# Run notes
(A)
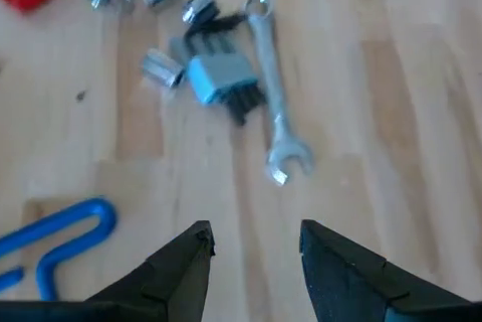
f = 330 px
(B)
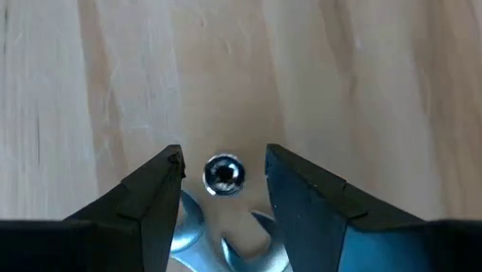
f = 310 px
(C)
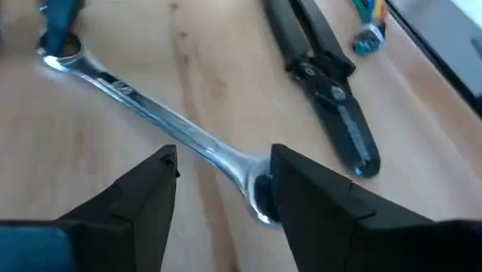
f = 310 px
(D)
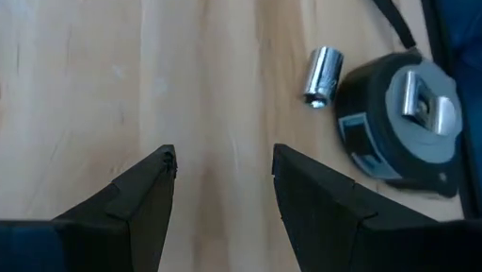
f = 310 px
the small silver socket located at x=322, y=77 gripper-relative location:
Right: 0.051 metres, up: 0.017 metres and forward: 0.050 metres
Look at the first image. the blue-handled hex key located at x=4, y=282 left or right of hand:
Left
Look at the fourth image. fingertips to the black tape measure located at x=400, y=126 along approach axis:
0.028 metres
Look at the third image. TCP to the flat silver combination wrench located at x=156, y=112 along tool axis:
0.036 metres
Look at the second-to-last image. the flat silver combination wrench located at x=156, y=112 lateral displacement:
Left: 0.031 metres
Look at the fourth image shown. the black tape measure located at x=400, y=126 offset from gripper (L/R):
Right: 0.080 metres
